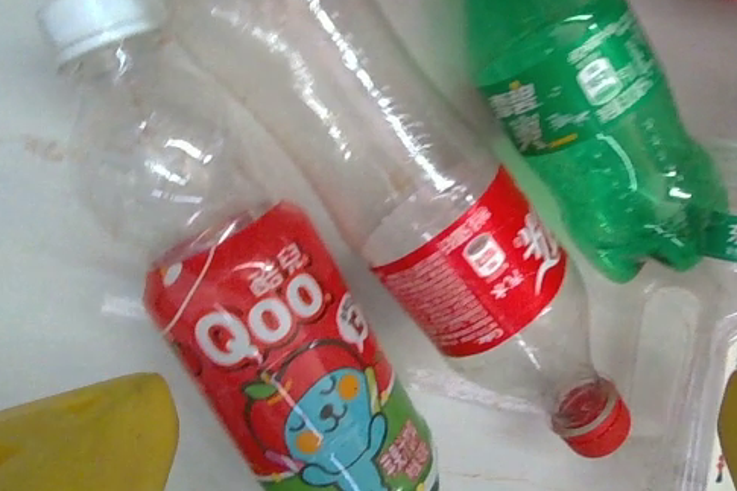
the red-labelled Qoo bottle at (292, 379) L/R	left
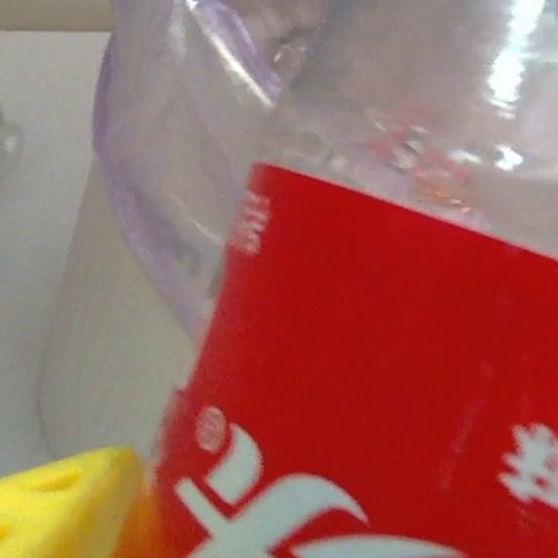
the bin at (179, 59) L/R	left
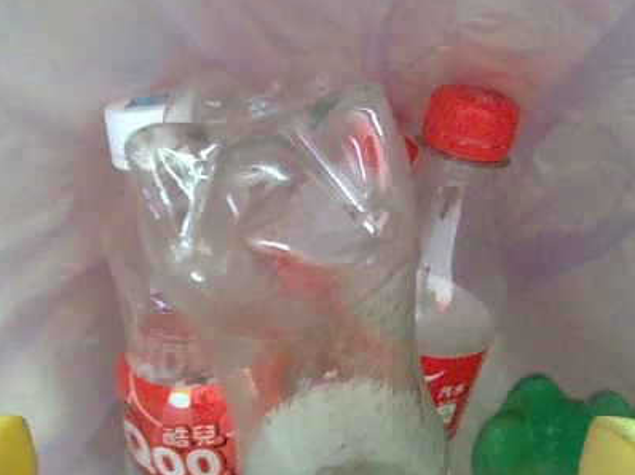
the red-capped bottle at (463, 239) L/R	right
